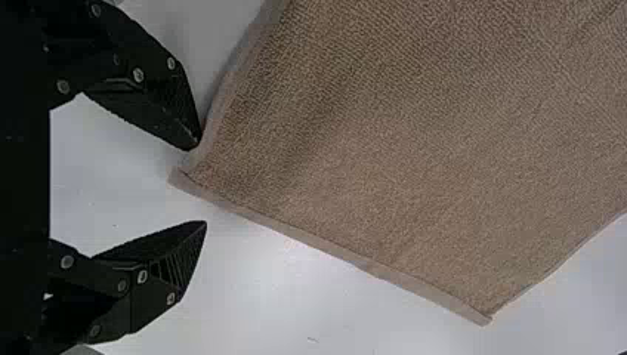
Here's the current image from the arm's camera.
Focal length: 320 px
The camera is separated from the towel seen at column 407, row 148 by 10.0 inches.
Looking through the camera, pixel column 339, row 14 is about 7.9 inches away.
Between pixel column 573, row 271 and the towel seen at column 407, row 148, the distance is 9.6 inches.
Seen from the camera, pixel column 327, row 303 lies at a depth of 11.5 inches.
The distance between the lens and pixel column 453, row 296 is 12.7 inches.
